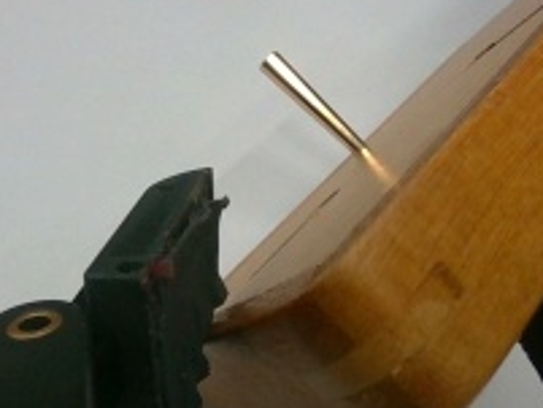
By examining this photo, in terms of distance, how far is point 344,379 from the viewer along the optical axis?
2.50 inches

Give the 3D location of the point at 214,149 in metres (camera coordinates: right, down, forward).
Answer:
(-0.021, -0.021, 0.228)

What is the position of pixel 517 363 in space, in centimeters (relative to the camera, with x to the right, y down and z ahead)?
(6.6, 4.3, 15.3)

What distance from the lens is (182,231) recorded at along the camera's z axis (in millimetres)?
84

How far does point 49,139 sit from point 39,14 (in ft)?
0.39

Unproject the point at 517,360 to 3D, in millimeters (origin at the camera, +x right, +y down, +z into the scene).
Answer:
(66, 42, 154)

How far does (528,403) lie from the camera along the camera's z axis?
0.15m

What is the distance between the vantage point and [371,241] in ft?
0.20

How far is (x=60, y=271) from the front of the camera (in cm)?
19.9

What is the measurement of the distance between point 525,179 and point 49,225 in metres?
0.18

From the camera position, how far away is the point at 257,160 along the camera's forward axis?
0.22 metres

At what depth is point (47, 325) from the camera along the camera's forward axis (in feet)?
0.23

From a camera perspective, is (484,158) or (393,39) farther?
(393,39)

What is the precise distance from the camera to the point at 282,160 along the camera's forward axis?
0.716 feet

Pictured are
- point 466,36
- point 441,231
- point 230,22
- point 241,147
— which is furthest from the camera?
point 230,22

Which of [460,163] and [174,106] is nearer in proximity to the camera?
[460,163]

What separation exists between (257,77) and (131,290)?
0.20 metres

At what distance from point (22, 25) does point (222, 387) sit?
0.28 meters

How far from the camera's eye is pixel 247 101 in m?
0.25

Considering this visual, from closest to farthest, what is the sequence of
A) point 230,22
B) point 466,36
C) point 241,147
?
point 241,147 < point 466,36 < point 230,22

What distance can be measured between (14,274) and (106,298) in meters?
0.14
